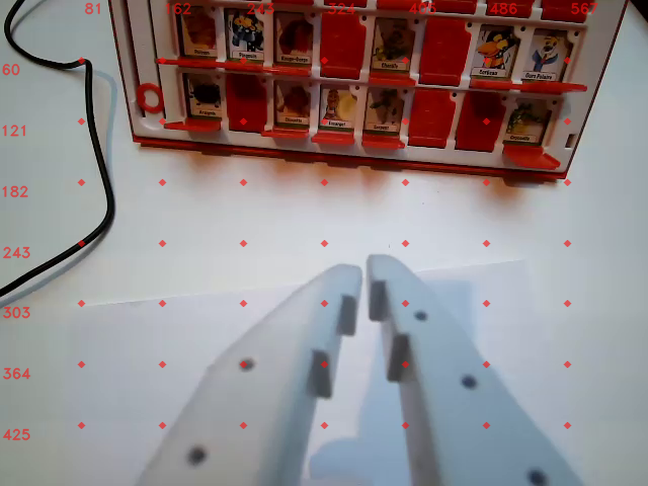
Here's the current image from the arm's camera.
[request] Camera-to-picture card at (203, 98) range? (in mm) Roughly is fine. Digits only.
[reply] 240
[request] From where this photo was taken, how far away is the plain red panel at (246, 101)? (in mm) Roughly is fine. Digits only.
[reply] 238
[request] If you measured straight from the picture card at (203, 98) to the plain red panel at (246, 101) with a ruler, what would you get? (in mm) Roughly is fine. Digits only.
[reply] 30
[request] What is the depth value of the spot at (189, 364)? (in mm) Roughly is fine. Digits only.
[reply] 194
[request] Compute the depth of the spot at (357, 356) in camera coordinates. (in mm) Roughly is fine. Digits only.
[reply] 201
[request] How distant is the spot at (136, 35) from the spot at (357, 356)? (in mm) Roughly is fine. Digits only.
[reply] 237
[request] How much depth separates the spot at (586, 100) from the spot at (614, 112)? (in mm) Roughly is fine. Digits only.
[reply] 66
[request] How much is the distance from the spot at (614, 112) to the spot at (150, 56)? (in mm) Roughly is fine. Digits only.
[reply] 354
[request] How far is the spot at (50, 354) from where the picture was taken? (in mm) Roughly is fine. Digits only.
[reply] 195
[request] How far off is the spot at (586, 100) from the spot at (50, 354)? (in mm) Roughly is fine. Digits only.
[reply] 351
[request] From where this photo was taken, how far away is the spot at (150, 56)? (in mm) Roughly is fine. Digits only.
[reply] 224
